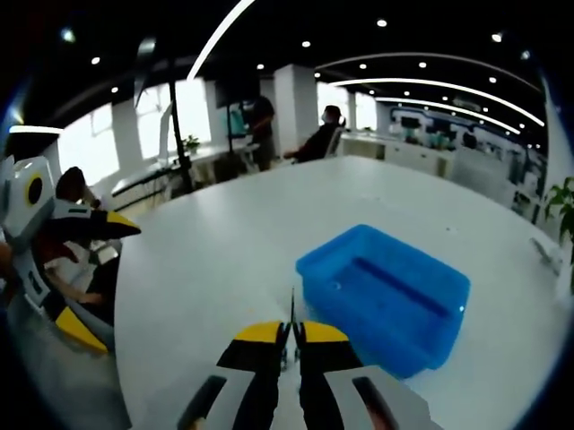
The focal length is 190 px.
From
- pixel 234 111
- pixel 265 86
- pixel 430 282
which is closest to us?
pixel 430 282

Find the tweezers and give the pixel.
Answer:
(291,312)

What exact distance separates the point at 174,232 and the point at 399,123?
5594mm

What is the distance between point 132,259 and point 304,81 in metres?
4.143

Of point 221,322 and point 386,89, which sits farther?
point 386,89

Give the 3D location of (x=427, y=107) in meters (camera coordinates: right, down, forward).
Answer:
(4.060, -3.576, 3.616)

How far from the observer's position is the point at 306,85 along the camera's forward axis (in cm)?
308.5

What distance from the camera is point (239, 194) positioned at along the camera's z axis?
54.6 centimetres

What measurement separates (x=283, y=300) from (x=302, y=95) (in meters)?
4.071

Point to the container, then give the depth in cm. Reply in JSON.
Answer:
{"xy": [386, 290], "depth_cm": 20.7}

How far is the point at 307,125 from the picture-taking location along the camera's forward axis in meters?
3.600

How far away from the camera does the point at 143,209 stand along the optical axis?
9.097 feet

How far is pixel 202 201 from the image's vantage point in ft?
1.754

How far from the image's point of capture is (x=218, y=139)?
3761 mm

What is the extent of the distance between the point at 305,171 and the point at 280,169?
115mm

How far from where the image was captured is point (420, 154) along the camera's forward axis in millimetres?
1866

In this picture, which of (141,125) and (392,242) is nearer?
(392,242)

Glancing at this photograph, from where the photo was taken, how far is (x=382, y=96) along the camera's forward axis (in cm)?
445.2

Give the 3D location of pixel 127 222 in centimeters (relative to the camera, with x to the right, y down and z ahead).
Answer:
(-18.7, -0.6, 16.1)
